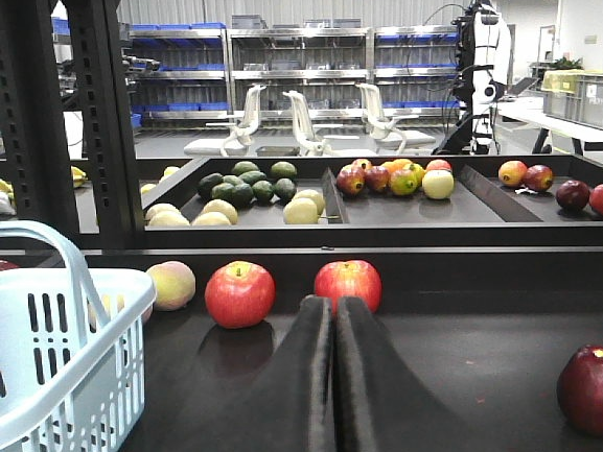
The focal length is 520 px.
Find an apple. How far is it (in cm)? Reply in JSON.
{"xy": [349, 282], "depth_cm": 72.7}
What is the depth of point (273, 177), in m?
1.58
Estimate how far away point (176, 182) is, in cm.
133.5
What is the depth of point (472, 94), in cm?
234.1
